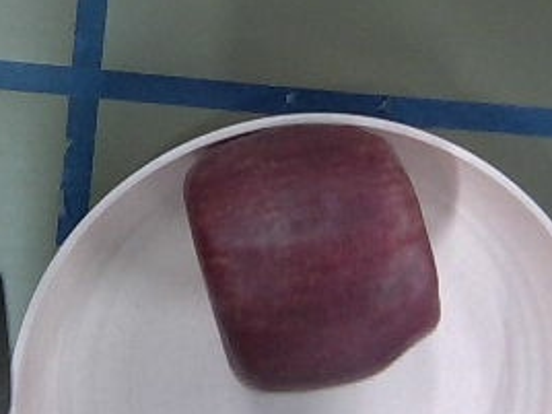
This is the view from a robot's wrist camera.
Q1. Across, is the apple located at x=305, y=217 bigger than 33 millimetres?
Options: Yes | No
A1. Yes

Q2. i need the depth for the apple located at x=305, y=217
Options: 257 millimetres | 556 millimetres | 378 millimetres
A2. 257 millimetres

